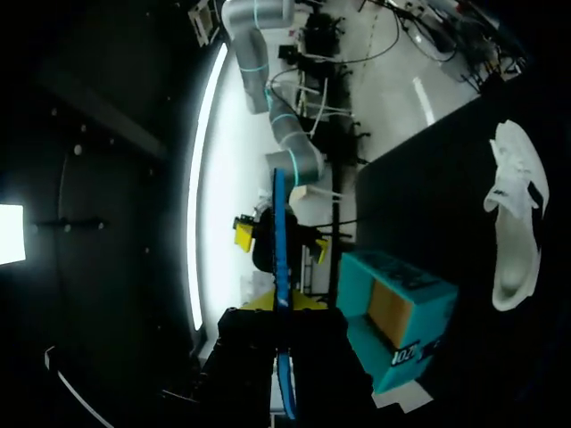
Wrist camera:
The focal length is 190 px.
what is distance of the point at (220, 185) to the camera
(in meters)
It's roughly 3.085 meters from the lens.
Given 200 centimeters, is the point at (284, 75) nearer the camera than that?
No
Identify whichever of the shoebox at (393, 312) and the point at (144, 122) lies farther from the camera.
The point at (144, 122), by depth.
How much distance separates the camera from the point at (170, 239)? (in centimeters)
Maybe 268.0 centimeters.
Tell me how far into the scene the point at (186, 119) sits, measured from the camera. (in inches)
Approximately 105.0 inches.
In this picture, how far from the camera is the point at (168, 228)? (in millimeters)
Maybe 2672 millimeters.
